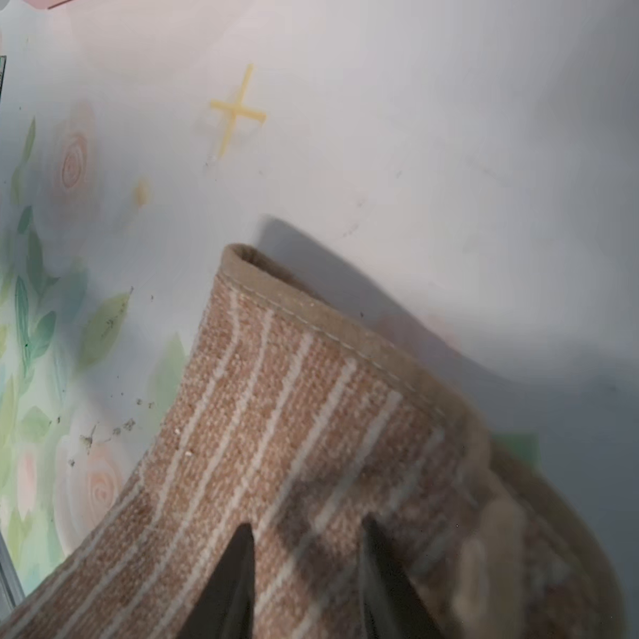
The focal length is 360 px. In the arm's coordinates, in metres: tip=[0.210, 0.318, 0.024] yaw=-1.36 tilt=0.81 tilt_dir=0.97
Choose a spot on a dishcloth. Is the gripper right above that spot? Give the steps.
Dishcloth: at (279, 430)
Going straight down, the gripper lands at: (301, 529)
Offset right in the picture ≈ -0.007 m
Offset up in the picture ≈ 0.024 m
Picture right, in the arm's axes = (cos(yaw), sin(yaw)) = (cos(-1.36), sin(-1.36)) = (0.209, -0.978)
Picture up, in the arm's axes = (-sin(yaw), cos(yaw)) = (0.978, 0.209)
Move = offset right × picture right + offset up × picture up = -0.007 × (0.209, -0.978) + 0.024 × (0.978, 0.209) = (0.022, 0.012) m
Target = tip + move = (0.210, 0.318) + (0.022, 0.012) = (0.232, 0.330) m
Distance to move = √(0.022² + 0.012²) = 0.025 m
Lined up (within 0.02 m)? 0.025 ≥ 0.02, so no
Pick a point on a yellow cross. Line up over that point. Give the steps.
Yellow cross: at (236, 111)
Going straight down, the gripper lands at: (301, 529)
Offset right in the picture ≈ -0.035 m
Offset up in the picture ≈ 0.129 m
Picture right, in the arm's axes = (cos(yaw), sin(yaw)) = (cos(-1.36), sin(-1.36)) = (0.209, -0.978)
Picture up, in the arm's axes = (-sin(yaw), cos(yaw)) = (0.978, 0.209)
Move = offset right × picture right + offset up × picture up = -0.035 × (0.209, -0.978) + 0.129 × (0.978, 0.209) = (0.119, 0.061) m
Target = tip + move = (0.210, 0.318) + (0.119, 0.061) = (0.329, 0.379) m
Distance to move = √(0.119² + 0.061²) = 0.134 m
Lined up before moving (within 0.02 m)? 0.134 ≥ 0.02, so no
